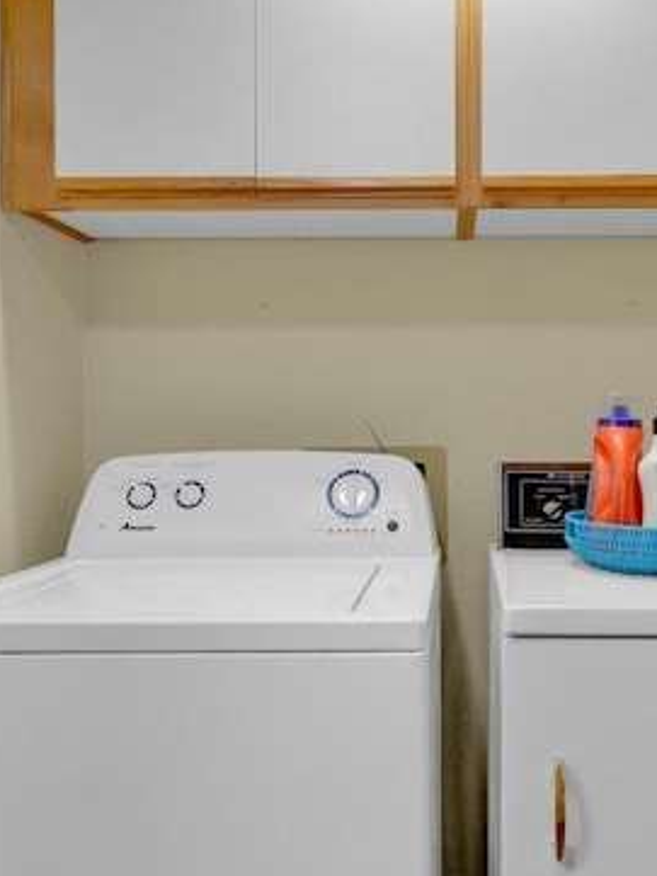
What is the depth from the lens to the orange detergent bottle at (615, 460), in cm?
148.9
